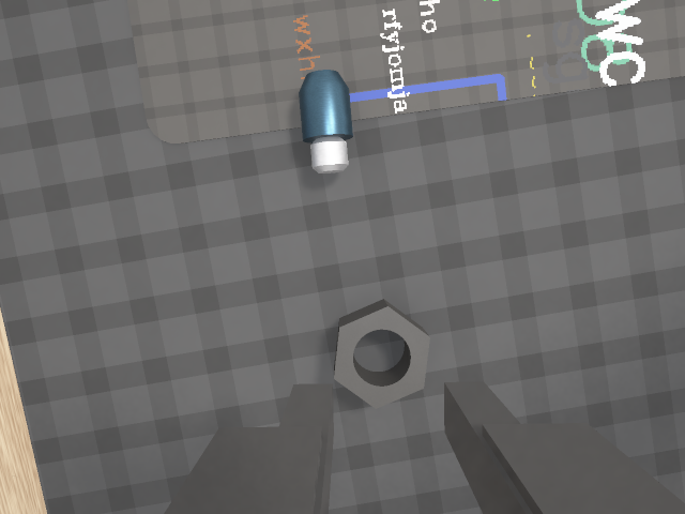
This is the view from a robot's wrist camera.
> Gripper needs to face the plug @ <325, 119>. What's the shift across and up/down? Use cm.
left: 2.0 centimeters, up: 9.1 centimeters
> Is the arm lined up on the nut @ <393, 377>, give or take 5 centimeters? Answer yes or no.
yes
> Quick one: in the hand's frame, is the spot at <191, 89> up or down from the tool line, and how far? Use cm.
up: 10.9 centimeters
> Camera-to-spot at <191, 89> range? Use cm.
roughly 22.0 centimeters
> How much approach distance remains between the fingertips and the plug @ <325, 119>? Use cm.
roughly 7.2 centimeters
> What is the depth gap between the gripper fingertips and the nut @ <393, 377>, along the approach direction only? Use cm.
roughly 8.4 centimeters
